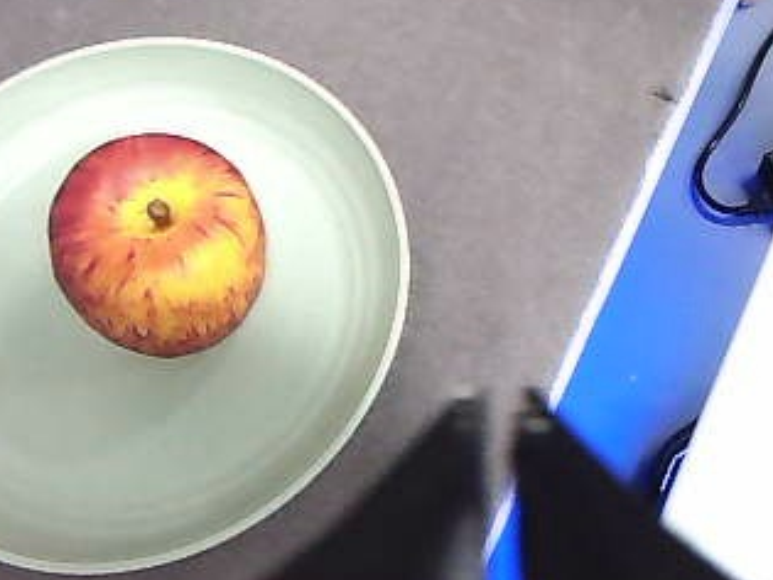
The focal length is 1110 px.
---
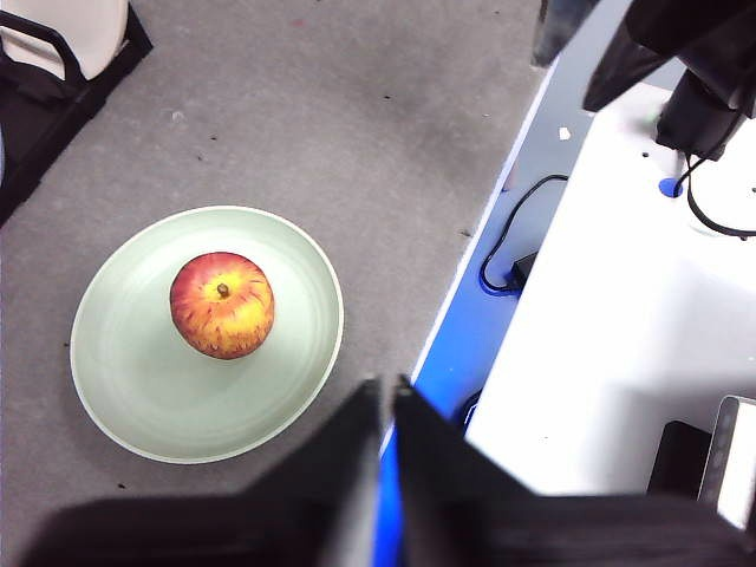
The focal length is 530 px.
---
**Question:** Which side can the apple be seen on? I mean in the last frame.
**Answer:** left

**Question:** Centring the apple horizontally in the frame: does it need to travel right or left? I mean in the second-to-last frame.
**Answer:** right

